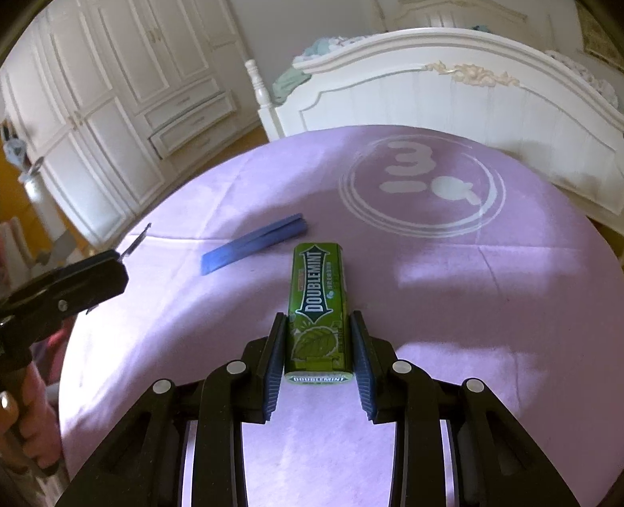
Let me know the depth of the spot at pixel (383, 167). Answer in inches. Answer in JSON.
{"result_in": 8.6}
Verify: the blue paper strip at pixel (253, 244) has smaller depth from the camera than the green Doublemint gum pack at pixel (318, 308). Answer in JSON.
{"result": false}
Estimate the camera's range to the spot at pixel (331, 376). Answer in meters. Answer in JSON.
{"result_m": 0.097}
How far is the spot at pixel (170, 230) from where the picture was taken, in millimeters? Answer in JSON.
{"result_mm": 252}
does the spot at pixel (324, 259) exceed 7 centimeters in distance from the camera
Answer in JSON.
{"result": true}
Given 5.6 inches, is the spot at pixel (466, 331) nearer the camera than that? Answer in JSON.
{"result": true}
